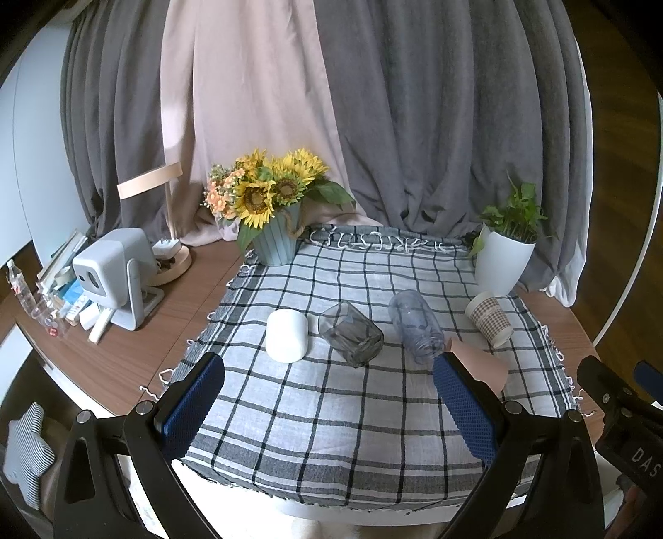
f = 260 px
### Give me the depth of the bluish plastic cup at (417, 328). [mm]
368 millimetres.

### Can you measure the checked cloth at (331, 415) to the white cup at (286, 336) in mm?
133 millimetres.

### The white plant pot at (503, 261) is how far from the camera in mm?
460 millimetres.

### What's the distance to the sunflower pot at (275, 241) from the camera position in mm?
574 millimetres.

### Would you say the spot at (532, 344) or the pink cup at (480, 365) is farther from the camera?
The spot at (532, 344).

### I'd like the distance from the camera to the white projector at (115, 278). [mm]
359 millimetres.

